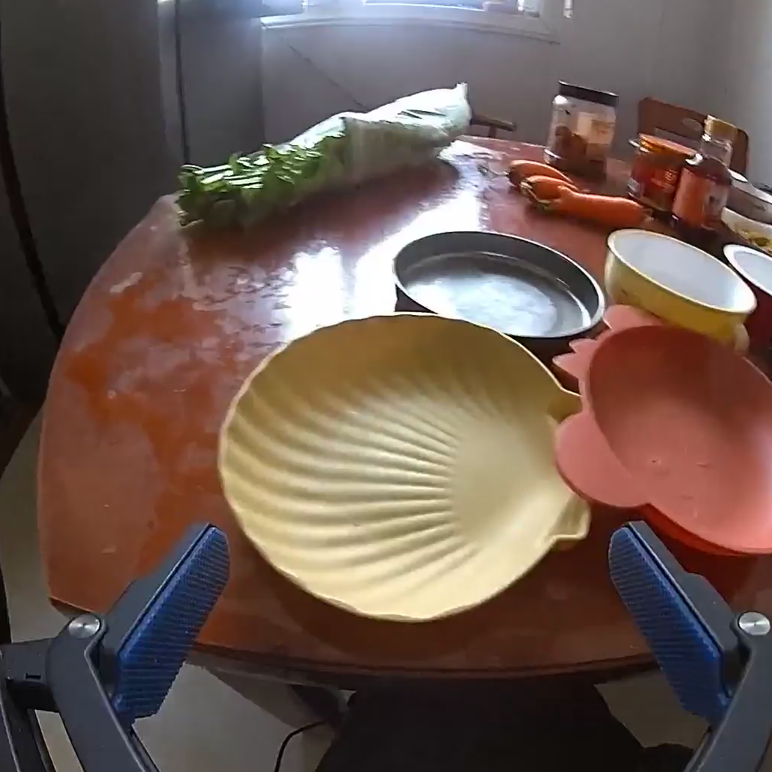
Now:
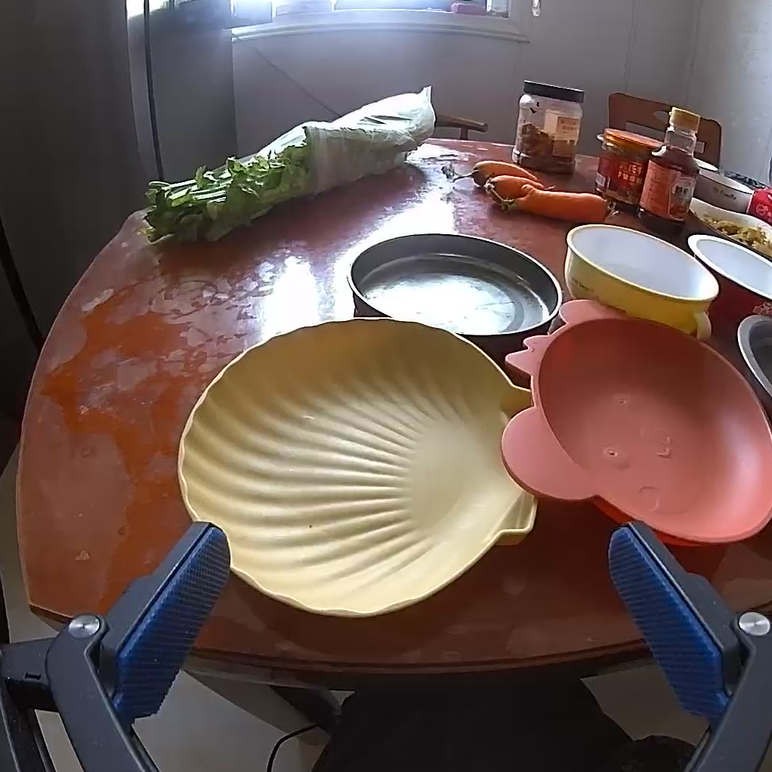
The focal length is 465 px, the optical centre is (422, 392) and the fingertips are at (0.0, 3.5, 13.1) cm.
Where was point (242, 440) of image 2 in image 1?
[285, 434]
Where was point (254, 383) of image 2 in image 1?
[297, 375]
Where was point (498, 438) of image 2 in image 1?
[550, 442]
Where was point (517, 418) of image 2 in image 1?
[568, 423]
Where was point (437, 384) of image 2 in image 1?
[483, 384]
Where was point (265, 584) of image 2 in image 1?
[313, 585]
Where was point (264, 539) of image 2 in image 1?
[309, 538]
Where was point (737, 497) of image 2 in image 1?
out of view
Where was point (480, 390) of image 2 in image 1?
[526, 392]
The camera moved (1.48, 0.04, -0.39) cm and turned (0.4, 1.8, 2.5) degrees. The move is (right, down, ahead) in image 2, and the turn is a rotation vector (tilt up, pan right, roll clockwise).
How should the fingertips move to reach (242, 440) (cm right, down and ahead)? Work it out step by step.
In image 1: (285, 434)
Lens distortion: too large to triangulate
Depth by eye ≈ 18.5 cm
Right of the camera ≈ -7.6 cm
Down from the camera ≈ 2.1 cm
From the fingertips = (right, down, depth) - fingertips = (-7.6, 2.1, 18.5) - (0.0, 3.5, 13.1) = (-7.6, -1.4, 5.4) cm
If I closed now, would that point be between the fingertips? no
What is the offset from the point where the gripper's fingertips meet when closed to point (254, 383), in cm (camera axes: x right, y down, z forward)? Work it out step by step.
In image 1: (297, 375)
Lens distortion: too large to triangulate
Depth by eye ≈ 20.2 cm
Right of the camera ≈ -7.7 cm
Down from the camera ≈ -0.4 cm
From the fingertips = (right, down, depth) - fingertips = (-7.7, -0.4, 20.2) - (0.0, 3.5, 13.1) = (-7.7, -3.9, 7.1) cm
If I closed now, would that point be between the fingertips? no
